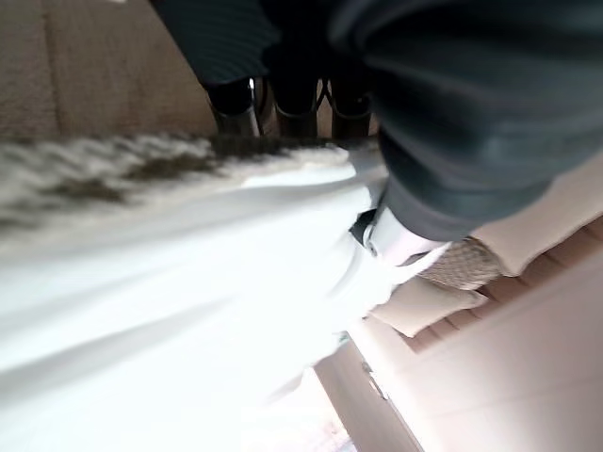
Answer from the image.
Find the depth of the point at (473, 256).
109.5 cm

